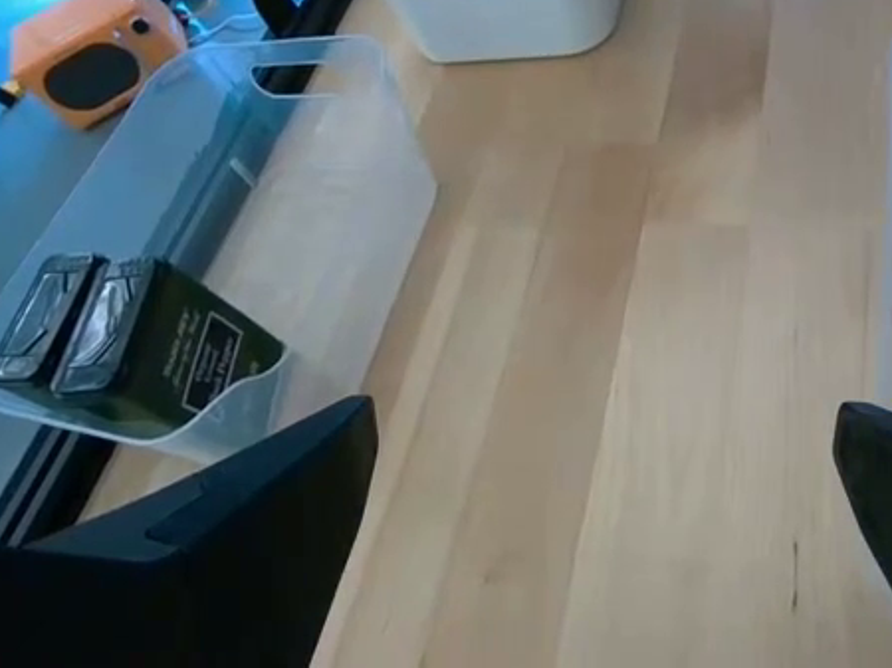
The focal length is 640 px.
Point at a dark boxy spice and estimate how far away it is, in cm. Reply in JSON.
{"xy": [20, 367], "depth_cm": 23.5}
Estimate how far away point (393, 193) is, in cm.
34.5
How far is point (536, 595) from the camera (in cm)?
23.2
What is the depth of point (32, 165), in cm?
205.8
